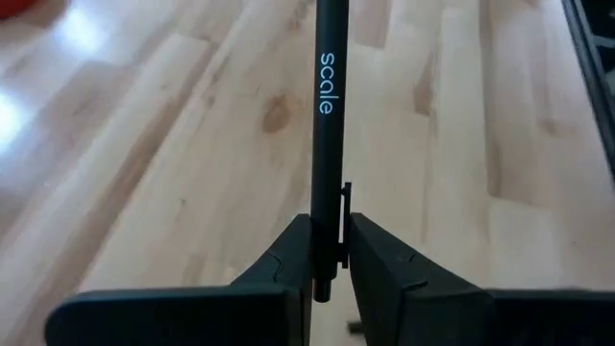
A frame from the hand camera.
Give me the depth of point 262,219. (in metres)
about 0.191 metres
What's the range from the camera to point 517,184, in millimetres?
about 222 millimetres
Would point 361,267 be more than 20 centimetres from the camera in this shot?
no
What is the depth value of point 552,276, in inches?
about 7.5 inches
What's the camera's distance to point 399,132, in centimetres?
about 23.5 centimetres
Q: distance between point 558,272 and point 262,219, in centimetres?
about 18.7 centimetres
